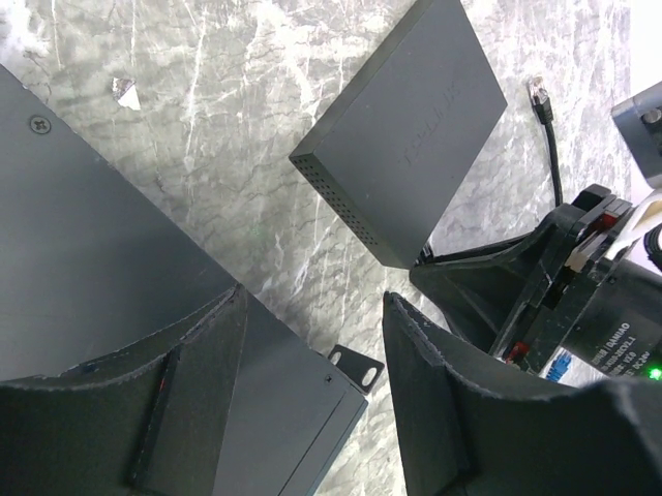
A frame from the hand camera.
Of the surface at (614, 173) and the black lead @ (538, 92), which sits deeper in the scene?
The surface at (614, 173).
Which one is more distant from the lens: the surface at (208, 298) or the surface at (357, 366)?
The surface at (357, 366).
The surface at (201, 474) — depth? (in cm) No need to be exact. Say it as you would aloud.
Ten centimetres.
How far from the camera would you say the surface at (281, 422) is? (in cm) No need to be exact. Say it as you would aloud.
Eighteen centimetres.
